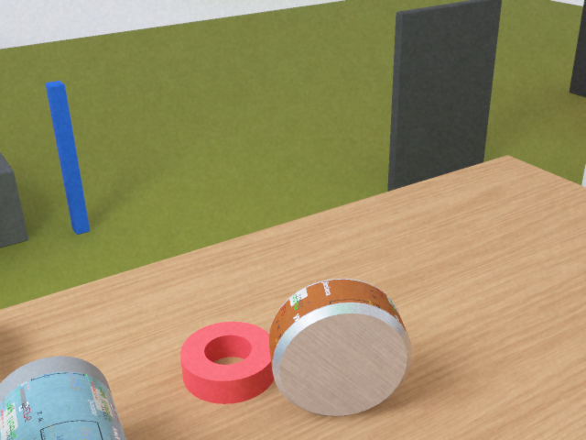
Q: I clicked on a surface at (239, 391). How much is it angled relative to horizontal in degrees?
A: 90
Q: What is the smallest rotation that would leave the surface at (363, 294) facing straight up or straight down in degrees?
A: 19
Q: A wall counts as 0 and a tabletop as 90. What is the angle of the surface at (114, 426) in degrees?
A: 31
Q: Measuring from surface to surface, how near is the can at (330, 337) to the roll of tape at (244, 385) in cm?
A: 0.9
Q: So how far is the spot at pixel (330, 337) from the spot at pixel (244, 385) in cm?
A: 7.7
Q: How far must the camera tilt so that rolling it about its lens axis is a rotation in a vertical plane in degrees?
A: 27
